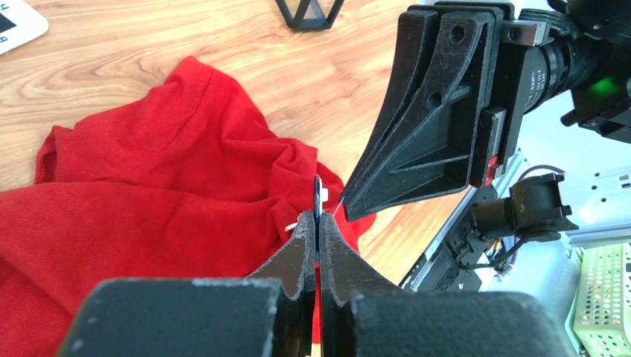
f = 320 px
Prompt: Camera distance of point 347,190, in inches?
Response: 7.4

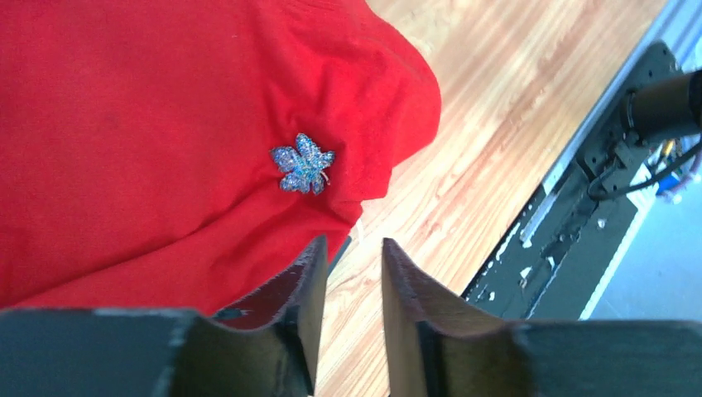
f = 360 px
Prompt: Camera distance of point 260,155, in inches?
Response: 9.7

